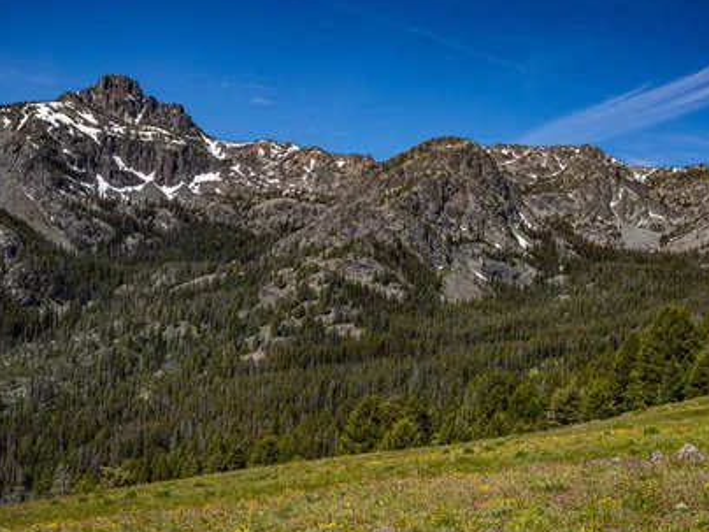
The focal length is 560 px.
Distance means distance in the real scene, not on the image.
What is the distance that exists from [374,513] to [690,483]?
33.0 feet

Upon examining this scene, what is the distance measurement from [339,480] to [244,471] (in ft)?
56.6

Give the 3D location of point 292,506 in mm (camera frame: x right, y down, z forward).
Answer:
(-2519, 9918, 23567)

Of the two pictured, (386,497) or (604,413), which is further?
(604,413)

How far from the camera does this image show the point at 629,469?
2094 centimetres

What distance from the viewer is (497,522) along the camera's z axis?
15905mm

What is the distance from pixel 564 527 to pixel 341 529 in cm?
684

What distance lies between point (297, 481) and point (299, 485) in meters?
1.35

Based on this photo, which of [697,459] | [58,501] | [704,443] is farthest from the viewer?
[58,501]

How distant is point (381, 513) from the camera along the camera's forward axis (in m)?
19.2

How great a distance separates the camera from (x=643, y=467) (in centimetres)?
2089

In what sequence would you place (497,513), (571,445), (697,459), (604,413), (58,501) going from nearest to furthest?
(497,513) < (697,459) < (571,445) < (58,501) < (604,413)

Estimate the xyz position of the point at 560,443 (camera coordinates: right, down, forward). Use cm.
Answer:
(1272, 1090, 3420)

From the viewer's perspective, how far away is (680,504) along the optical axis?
15025mm

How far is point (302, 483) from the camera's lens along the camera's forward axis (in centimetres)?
3244

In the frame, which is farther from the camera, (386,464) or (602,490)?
(386,464)

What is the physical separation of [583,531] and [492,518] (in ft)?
10.5

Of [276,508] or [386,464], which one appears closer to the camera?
[276,508]

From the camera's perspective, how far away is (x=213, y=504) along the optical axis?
2777cm

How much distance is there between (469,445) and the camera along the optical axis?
45733 mm

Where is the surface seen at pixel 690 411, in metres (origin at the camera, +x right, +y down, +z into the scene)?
(26.20, 11.35, 42.75)

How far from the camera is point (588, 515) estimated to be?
15104mm

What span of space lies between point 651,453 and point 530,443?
12.5 m
